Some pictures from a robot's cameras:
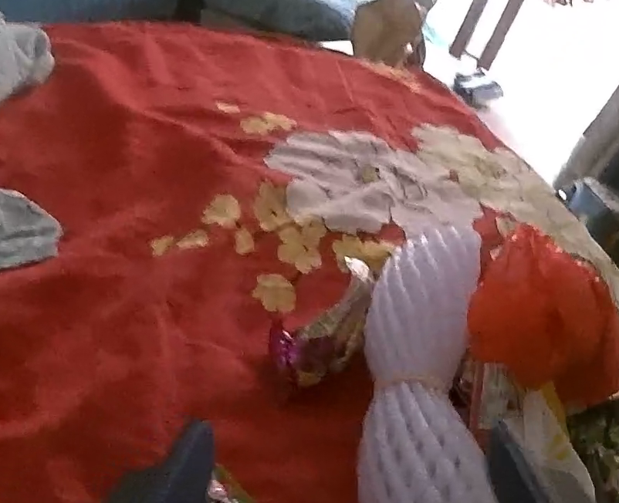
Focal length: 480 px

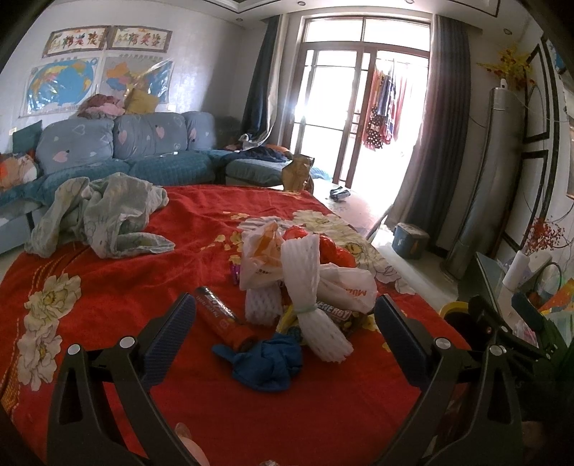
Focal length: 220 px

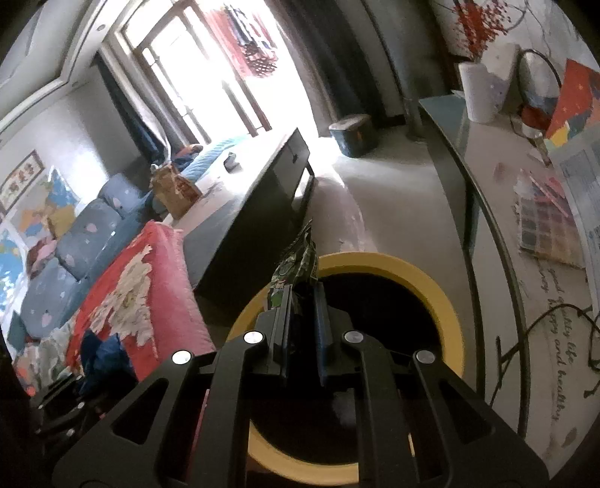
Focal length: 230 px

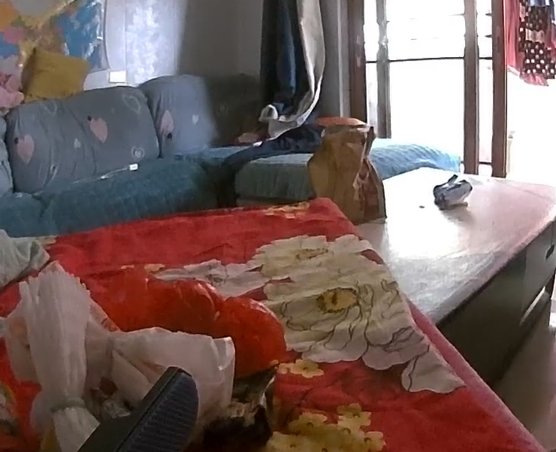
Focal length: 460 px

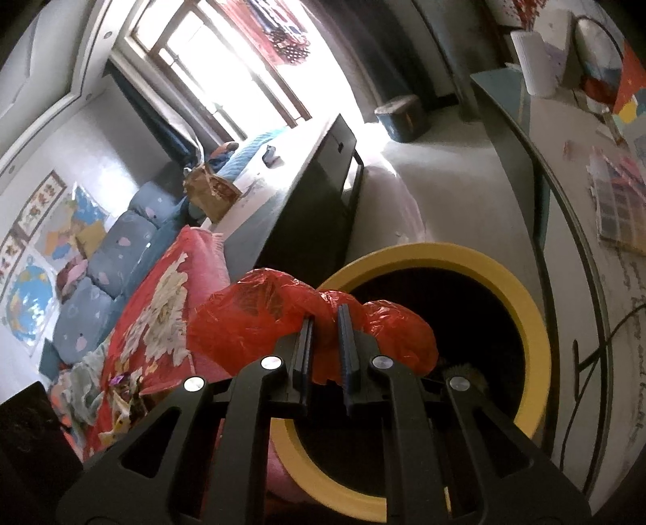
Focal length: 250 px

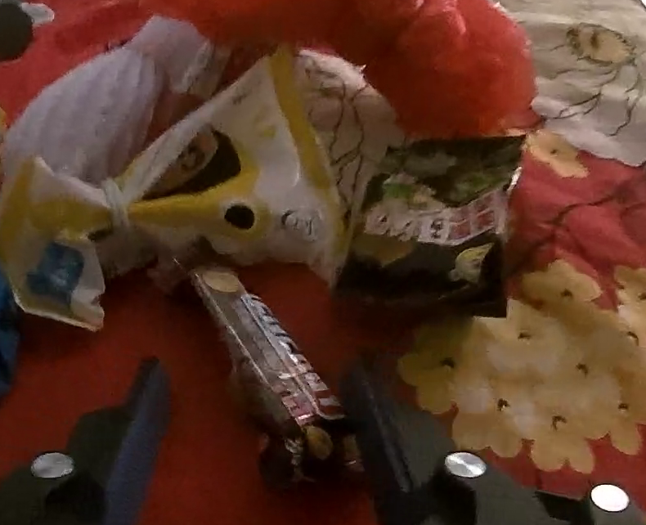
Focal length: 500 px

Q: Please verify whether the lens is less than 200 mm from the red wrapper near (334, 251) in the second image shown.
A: no
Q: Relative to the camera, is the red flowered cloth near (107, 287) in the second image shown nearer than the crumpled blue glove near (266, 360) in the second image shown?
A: no
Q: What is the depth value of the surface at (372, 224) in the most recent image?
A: roughly 140 mm
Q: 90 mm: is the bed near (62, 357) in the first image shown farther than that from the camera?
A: yes
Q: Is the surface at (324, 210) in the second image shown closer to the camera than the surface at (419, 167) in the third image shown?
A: yes
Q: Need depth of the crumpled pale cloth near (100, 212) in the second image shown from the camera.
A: roughly 302 mm
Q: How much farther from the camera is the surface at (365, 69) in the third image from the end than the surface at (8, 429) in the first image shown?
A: 2719 mm
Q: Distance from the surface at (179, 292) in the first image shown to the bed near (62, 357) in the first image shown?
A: roughly 56 mm
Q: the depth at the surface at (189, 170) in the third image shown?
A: roughly 1631 mm
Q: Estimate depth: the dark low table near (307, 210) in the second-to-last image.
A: roughly 859 mm
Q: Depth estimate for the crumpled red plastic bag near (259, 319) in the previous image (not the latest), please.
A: roughly 107 mm
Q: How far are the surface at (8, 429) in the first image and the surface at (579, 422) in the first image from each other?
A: roughly 256 mm
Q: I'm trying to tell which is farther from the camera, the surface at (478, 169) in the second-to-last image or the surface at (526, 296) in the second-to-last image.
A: the surface at (478, 169) in the second-to-last image
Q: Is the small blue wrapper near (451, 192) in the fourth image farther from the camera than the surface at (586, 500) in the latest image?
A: yes
